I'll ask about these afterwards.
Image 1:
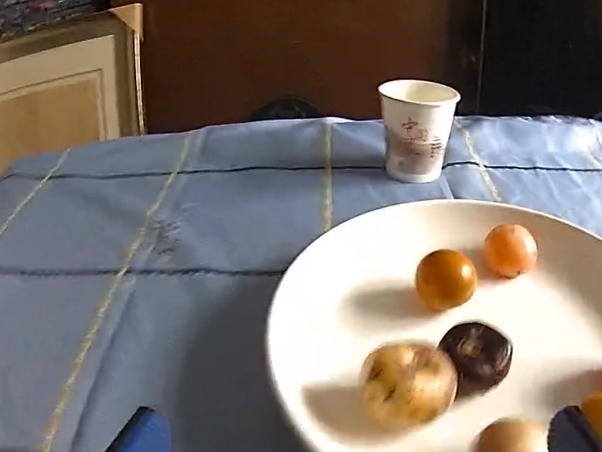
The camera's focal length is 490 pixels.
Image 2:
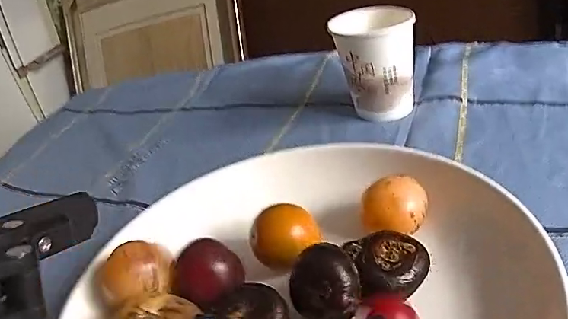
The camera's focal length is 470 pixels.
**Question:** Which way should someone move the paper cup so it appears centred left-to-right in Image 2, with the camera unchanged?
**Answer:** Left.

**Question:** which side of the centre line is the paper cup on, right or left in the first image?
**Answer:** Right.

